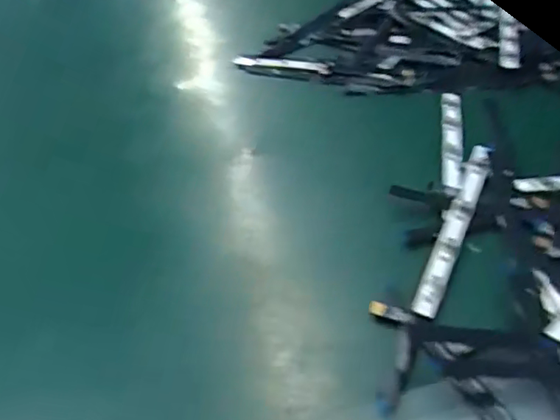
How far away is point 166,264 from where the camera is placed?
499mm

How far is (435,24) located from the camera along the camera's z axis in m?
0.213

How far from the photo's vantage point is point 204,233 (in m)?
0.474

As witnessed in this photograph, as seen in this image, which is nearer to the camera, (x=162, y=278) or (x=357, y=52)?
(x=357, y=52)

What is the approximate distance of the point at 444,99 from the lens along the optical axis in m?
0.182

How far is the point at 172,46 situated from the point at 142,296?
256 mm

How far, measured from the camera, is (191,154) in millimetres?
439

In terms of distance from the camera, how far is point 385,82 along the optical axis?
0.197m

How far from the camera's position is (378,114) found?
0.185 m

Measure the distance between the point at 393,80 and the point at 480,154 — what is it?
0.050 meters

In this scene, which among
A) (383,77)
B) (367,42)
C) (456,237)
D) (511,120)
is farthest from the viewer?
(367,42)

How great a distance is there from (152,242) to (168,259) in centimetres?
2.0

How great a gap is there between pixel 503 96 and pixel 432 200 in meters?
0.059

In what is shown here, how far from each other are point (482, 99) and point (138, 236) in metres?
0.365

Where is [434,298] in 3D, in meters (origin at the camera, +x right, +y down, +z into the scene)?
(0.034, 0.020, 0.129)

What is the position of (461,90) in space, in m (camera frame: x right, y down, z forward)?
(0.058, -0.038, 0.187)

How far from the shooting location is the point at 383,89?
194 mm

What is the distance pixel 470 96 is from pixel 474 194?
0.048 metres

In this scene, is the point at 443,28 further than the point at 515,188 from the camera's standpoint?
Yes

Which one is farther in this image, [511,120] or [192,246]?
[192,246]

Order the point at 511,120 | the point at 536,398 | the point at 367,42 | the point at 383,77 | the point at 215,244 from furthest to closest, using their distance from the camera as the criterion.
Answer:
the point at 215,244 → the point at 367,42 → the point at 383,77 → the point at 511,120 → the point at 536,398

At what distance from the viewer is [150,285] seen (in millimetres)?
518

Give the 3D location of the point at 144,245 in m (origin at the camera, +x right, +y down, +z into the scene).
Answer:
(-0.116, 0.030, 0.500)
